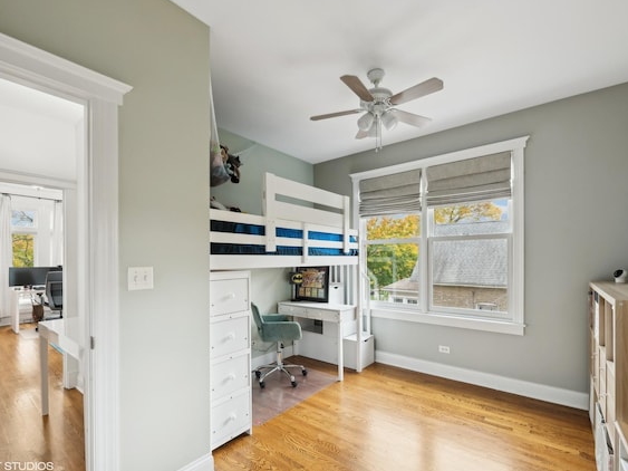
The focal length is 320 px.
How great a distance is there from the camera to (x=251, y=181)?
12.4ft

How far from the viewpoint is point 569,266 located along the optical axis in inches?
107

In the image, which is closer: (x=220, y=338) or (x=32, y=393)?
(x=220, y=338)

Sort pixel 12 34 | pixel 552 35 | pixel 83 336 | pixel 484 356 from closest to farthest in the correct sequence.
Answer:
1. pixel 12 34
2. pixel 83 336
3. pixel 552 35
4. pixel 484 356

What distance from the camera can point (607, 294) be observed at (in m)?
1.64

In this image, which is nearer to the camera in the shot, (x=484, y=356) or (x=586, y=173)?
(x=586, y=173)

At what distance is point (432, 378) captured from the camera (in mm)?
3359

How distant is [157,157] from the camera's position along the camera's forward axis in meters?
1.69

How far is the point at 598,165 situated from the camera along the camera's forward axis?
2.60m

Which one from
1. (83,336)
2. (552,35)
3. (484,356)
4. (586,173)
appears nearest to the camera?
(83,336)

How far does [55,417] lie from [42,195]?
477 centimetres

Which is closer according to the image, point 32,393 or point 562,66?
point 562,66

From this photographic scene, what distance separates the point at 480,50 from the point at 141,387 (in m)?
2.81

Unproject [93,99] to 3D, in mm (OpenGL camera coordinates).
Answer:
(-991, 609, -1471)

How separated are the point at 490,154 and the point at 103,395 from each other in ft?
11.5

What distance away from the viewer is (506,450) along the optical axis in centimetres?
214

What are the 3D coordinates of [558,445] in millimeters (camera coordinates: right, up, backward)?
(1677, -1442, -2175)

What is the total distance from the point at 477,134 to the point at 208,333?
3078 millimetres

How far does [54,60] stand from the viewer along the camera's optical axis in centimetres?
134

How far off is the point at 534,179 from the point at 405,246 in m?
1.44

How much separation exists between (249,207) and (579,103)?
3.28 metres

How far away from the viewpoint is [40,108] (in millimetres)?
2612

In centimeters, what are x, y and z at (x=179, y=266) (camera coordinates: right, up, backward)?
(-74, -17, -178)
